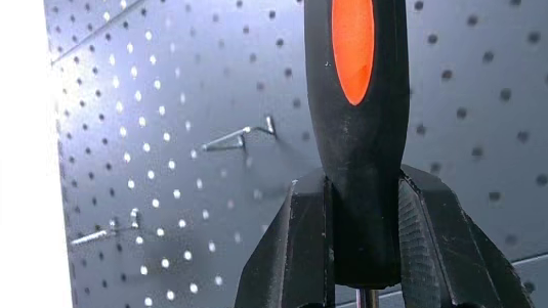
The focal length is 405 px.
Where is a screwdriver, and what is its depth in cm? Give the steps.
Pixel: (357, 92)
Opposite edges: (318, 150), (404, 145)
Apparent size = sqrt((404 - 318)**2 + (150 - 145)**2) = 86 px
Physical size ~ 1.9 cm
Depth = focal length * physical size / apparent size = 405 * 1.9 / 86 = 8.9 cm
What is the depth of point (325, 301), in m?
0.061
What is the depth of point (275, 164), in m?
0.301
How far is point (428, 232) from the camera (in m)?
0.071
